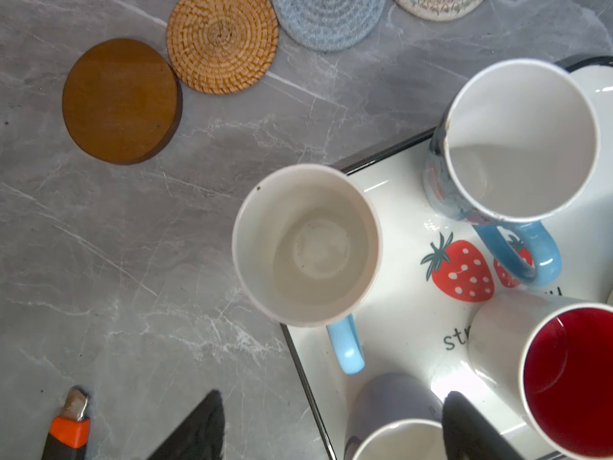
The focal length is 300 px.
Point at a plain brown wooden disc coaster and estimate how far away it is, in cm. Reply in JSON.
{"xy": [121, 95], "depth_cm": 27.5}
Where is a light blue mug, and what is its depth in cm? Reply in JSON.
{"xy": [514, 143], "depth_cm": 21.1}
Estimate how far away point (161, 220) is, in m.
0.279
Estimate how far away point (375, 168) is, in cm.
26.1
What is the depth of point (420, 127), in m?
0.270
